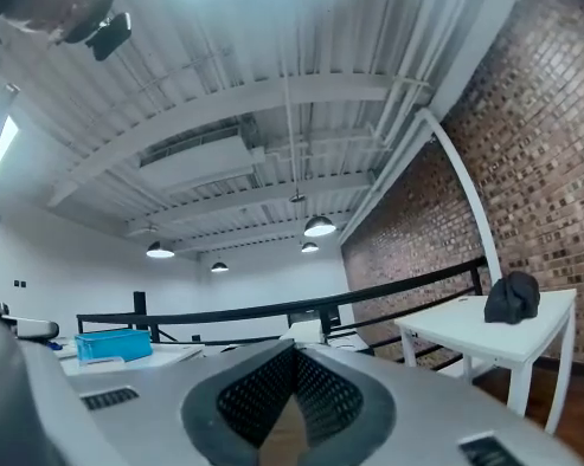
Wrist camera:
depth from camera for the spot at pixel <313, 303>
About 1.18 meters
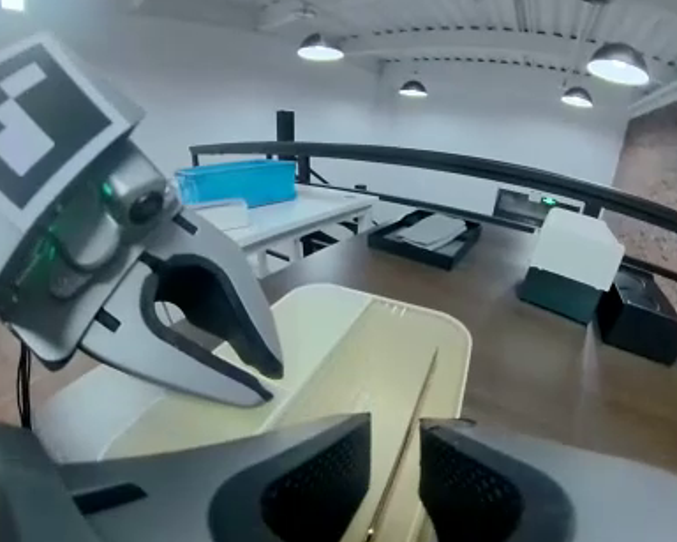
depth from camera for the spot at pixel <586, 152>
About 3.28 meters
